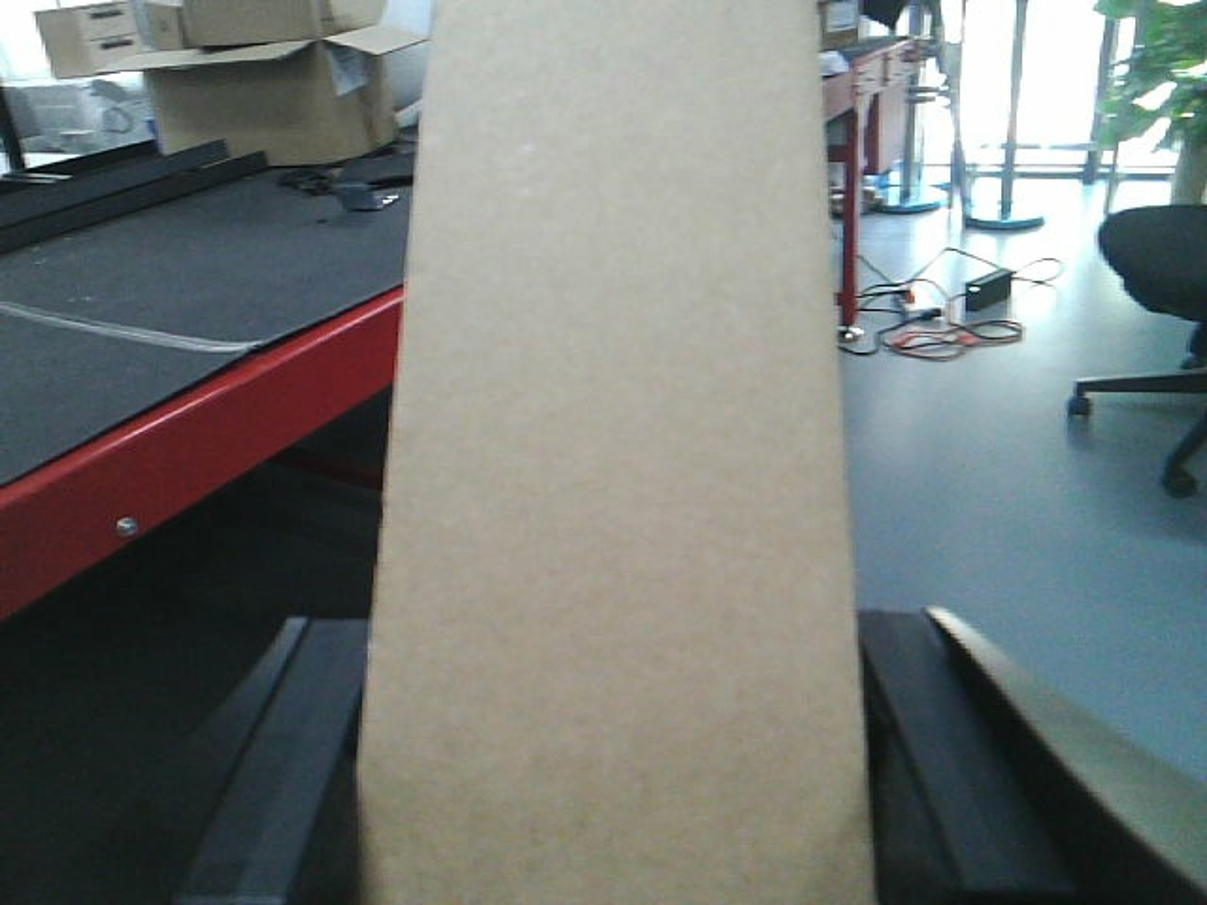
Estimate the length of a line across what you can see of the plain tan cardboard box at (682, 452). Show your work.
True size ~ 4.4 cm
Edges: (389, 452), (843, 452)
Size in pixels = 843 - 389 = 454 px
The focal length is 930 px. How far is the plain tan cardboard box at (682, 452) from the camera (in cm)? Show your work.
Depth = focal length * true size / size in pixels = 930 * 4.4 / 454 = 9.0 cm
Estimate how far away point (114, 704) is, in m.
1.779
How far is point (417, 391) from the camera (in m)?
0.092
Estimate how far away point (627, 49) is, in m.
0.099
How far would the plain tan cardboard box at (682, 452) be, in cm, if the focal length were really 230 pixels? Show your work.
Depth = focal length * true size / size in pixels = 230 * 4.4 / 454 = 2.2 cm
